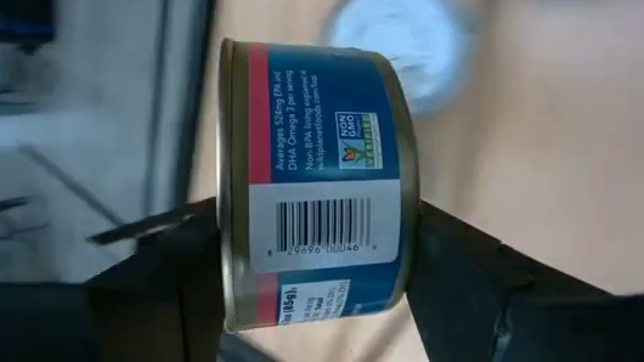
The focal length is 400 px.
Q1. Give your best guess for how wide the tin @ <318, 192> is.
A1. Looks like 0.044 meters.

Q2. Whats the length of the tin @ <318, 192>
A2. It comes to about 0.066 meters.

